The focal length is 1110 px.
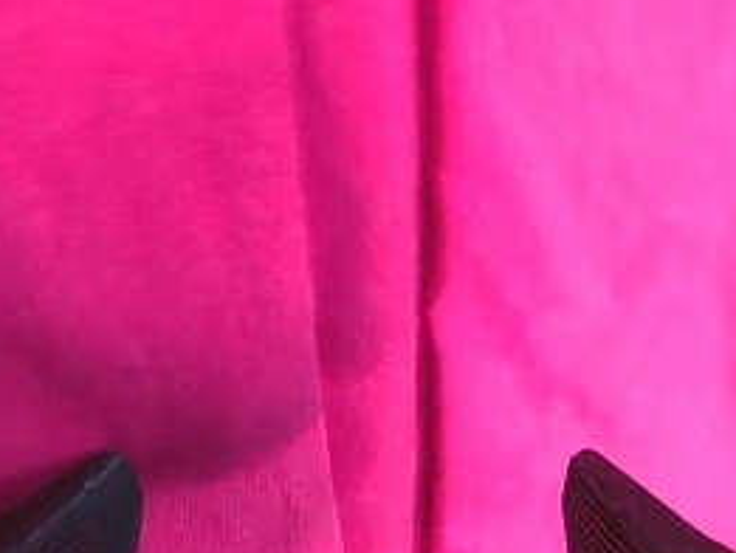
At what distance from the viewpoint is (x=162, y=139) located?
0.450ft

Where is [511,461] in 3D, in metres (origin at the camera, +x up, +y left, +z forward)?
(-0.035, -0.027, 0.205)

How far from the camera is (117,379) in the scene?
0.14 meters

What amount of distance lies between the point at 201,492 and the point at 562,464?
0.08m

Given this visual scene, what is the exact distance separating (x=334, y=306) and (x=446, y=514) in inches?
2.15

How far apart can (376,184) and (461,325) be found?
0.03 metres

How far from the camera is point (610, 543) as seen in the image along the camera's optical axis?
0.11m

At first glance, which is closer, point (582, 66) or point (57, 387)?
point (57, 387)

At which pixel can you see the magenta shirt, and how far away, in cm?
(40, 63), 12.4 cm

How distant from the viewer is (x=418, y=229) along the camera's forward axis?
0.566 ft

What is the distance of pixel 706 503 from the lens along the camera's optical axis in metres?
0.26

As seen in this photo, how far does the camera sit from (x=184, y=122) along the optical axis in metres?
0.14

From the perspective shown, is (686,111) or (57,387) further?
(686,111)

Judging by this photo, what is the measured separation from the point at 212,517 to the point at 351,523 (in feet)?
0.10

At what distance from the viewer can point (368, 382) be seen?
175 mm

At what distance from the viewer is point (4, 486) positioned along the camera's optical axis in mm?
140

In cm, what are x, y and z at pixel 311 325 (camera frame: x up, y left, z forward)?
(-0.7, 0.8, 16.2)

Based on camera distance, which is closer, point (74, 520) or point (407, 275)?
point (74, 520)
